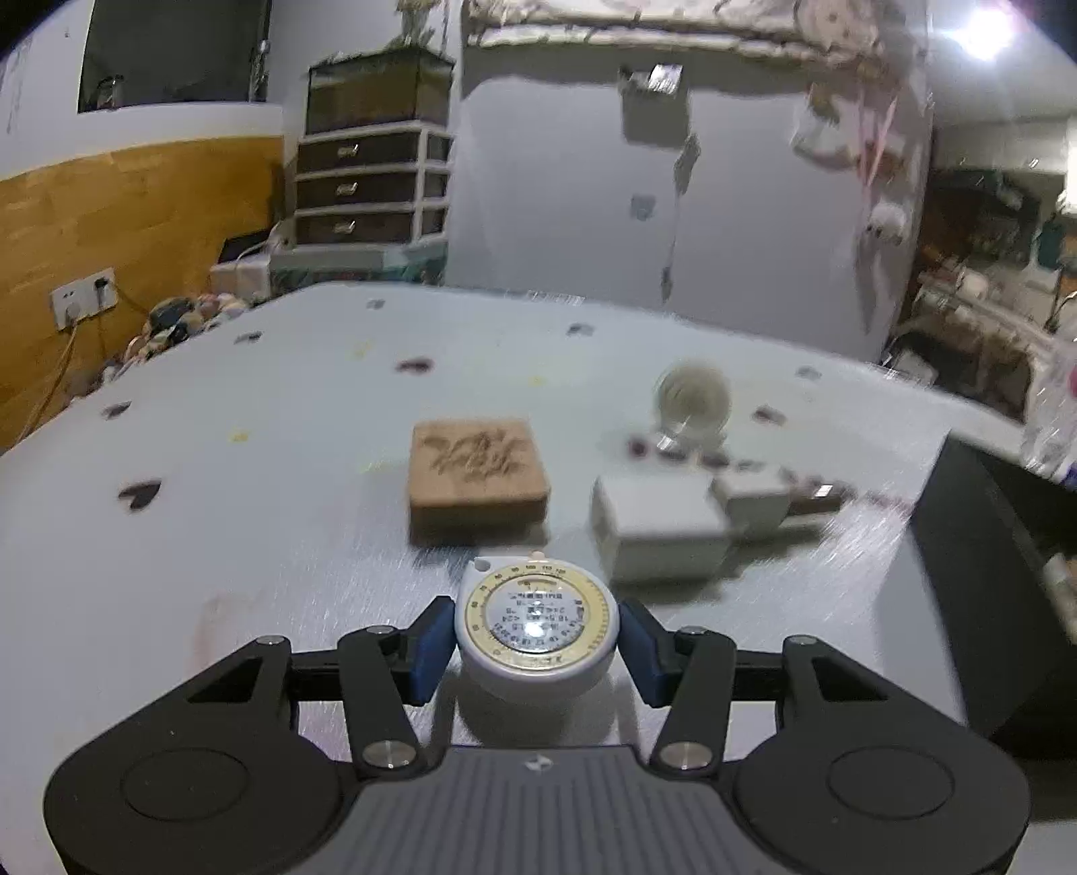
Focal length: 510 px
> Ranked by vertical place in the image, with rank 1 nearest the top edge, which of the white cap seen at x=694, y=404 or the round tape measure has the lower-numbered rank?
the white cap
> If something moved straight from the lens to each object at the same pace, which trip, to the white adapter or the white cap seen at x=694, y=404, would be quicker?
the white adapter
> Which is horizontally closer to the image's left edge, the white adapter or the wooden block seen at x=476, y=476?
the wooden block
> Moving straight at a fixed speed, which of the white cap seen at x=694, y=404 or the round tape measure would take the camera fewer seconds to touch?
the round tape measure
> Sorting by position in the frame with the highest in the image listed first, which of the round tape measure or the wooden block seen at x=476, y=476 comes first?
the wooden block
